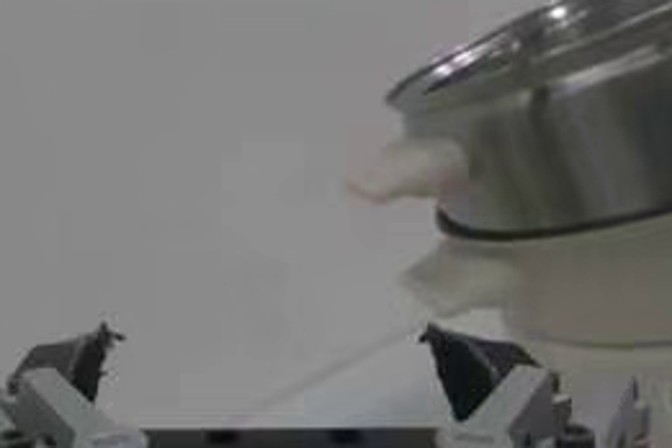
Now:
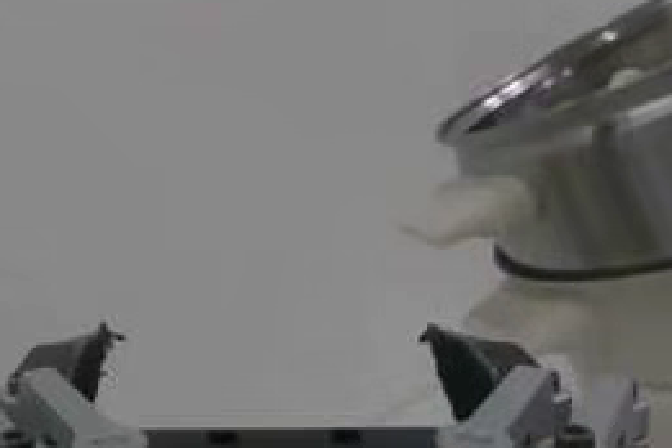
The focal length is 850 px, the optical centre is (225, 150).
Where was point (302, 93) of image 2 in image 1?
[267, 52]
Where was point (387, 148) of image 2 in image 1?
[348, 110]
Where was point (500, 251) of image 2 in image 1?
[441, 211]
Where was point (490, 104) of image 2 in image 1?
[440, 72]
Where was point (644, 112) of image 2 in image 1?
[578, 79]
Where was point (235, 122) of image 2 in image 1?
[200, 77]
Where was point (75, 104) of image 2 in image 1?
[42, 52]
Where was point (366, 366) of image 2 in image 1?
[317, 322]
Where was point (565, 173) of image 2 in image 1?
[501, 136]
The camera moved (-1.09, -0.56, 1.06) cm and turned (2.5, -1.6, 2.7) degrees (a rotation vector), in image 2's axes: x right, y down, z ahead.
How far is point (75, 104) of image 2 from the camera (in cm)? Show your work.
In image 1: (42, 52)
Lens distortion: small
Without the rotation = (42, 52) rotated by (-2.5, 1.6, -2.7) degrees = (64, 98)
Parallax in x = 64 - 75 = -11 px
Pixels from centre = 64 - 225 = -161 px
Depth = (focal length * move right - pixels from centre * move ahead) / parallax = (850 * (-1.09) - (-161) * 1.06) / (-11) = (-926.5 - (-170.66)) / (-11) = -755.84 / (-11) = 68.7 cm
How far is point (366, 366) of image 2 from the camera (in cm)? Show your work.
In image 1: (317, 322)
Lens distortion: small
Without the rotation = (317, 322) rotated by (-2.5, 1.6, -2.7) degrees = (351, 356)
Parallax in x = 351 - 366 = -15 px
Pixels from centre = 351 - 225 = 126 px
Depth = (focal length * move right - pixels from centre * move ahead) / parallax = (850 * (-1.09) - 126 * 1.06) / (-15) = (-926.5 - 133.56) / (-15) = -1060.06 / (-15) = 70.7 cm
